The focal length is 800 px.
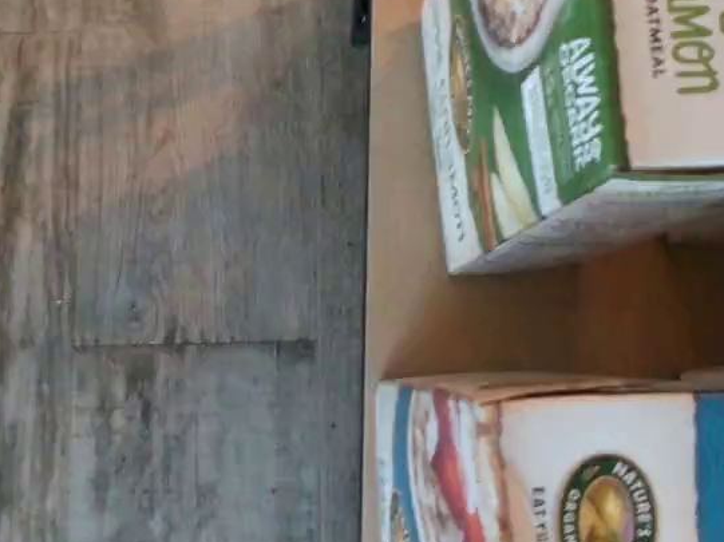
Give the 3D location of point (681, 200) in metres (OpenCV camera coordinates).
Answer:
(0.079, -0.017, 0.200)

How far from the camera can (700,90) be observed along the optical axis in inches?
6.96

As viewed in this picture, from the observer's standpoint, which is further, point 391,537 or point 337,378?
point 337,378

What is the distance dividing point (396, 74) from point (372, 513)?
8.01 inches

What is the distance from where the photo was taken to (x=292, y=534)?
1.425 feet

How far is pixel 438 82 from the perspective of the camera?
34.3 cm

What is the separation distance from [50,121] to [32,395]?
0.500 feet

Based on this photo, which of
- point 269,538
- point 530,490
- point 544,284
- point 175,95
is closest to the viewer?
point 530,490

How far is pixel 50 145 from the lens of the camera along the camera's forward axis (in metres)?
0.458

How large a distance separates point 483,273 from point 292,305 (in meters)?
0.131

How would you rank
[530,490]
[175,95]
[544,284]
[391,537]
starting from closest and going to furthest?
[530,490]
[391,537]
[544,284]
[175,95]

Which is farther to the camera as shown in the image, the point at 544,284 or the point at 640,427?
the point at 544,284

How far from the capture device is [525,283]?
376mm

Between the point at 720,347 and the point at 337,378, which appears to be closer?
the point at 720,347

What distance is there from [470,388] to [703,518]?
60mm

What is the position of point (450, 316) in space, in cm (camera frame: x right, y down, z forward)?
(4.1, 2.1, 37.2)

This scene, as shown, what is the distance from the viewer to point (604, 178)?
0.179 m

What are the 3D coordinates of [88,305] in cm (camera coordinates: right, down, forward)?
(-15.0, 1.9, 44.6)

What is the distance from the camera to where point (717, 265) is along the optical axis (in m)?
0.386

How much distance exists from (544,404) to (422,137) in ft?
0.760

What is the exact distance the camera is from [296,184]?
1.506 feet

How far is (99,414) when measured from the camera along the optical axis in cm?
43.8

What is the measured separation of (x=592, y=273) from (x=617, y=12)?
0.719ft
